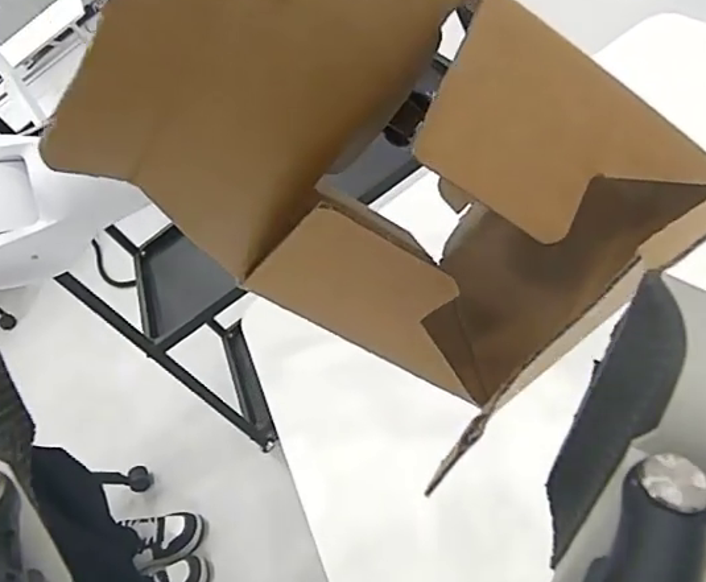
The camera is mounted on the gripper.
Question: For the log: distance between the point at [190, 529] and the point at [44, 455] in cm? Digits only.
Answer: 29.6

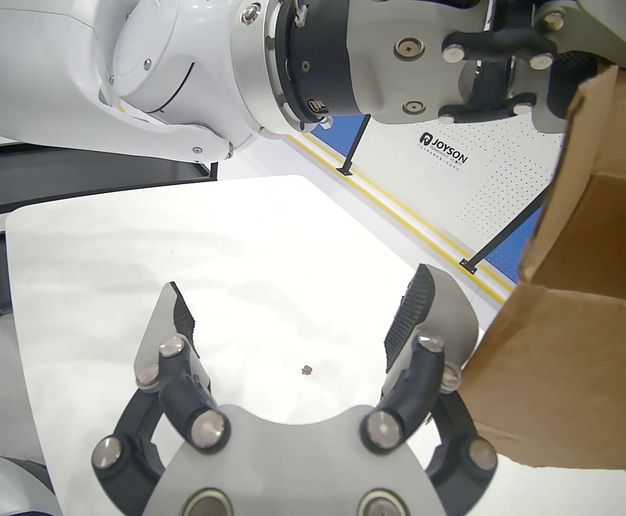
Question: For the log: distance between the point at [174, 196] and the point at [194, 53] in cm? Digits only.
Answer: 34.8

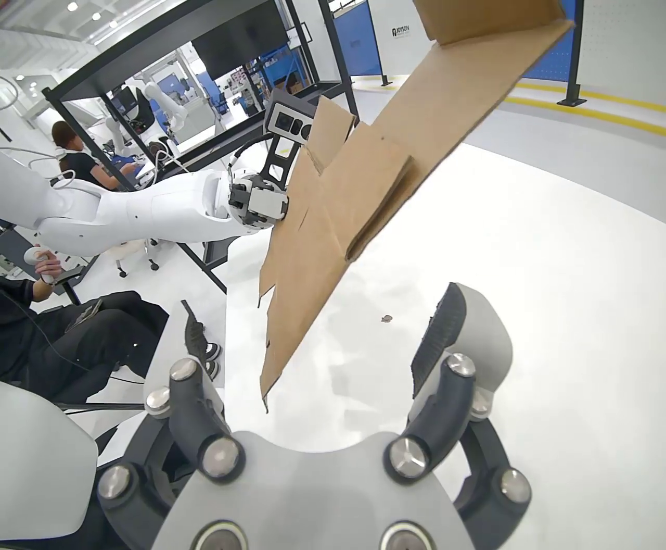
Question: For the log: distance between the point at [393, 240] and the point at [204, 309] in cm? Digits only.
Answer: 121.6

